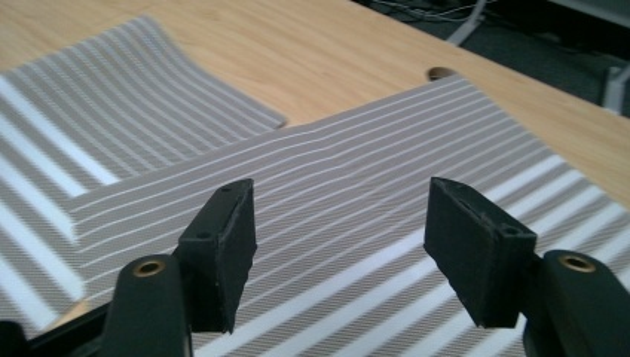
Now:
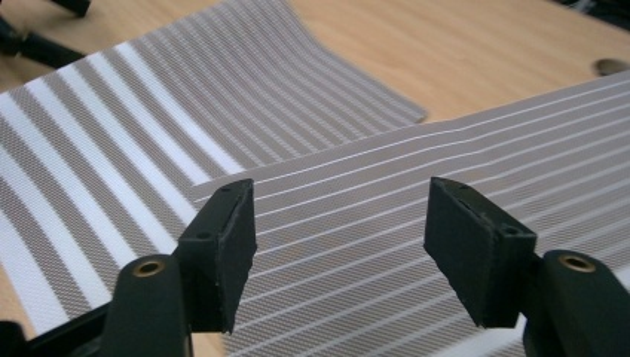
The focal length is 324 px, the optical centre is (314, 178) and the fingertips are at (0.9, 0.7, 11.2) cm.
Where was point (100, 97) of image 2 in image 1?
out of view
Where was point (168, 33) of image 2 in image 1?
[44, 64]
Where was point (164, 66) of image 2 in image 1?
[41, 94]
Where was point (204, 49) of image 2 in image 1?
[83, 77]
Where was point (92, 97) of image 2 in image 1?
out of view
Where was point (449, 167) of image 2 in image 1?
[299, 163]
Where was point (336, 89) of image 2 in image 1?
[209, 105]
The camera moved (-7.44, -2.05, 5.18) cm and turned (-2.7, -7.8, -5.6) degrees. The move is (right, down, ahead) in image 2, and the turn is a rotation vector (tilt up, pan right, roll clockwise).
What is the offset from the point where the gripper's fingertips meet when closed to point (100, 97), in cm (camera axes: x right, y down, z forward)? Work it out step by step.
In image 1: out of view, so can't triangulate
Estimated depth ~ 25.2 cm
Right of the camera ~ -16.8 cm
Down from the camera ~ -6.3 cm
Offset = (right, down, depth) - fingertips = (-16.8, -6.3, 25.2) - (0.9, 0.7, 11.2) = (-17.7, -7.0, 14.0) cm
If I closed now, would that point be between the fingertips? no
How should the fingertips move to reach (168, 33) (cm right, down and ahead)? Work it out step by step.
In image 1: (44, 64)
Lens distortion: small
With the camera's turn undone = (44, 64) rotated by (2.7, 7.8, 5.6) degrees = (119, 36)
Shift in x = 119 - 168 = -49 px
Pixels from centre = 119 - 314 = -195 px
Depth = (focal length * move right - pixels from centre * move ahead) / shift = (324 * (-7.44) - (-195) * 5.18) / (-49) = (-2410.56 - (-1010.1)) / (-49) = -1400.46 / (-49) = 28.6 cm
Right of the camera ~ -13.0 cm
Down from the camera ~ -12.9 cm
Offset = (right, down, depth) - fingertips = (-13.0, -12.9, 28.6) - (0.9, 0.7, 11.2) = (-13.9, -13.6, 17.4) cm
If I closed now, would that point be between the fingertips? no
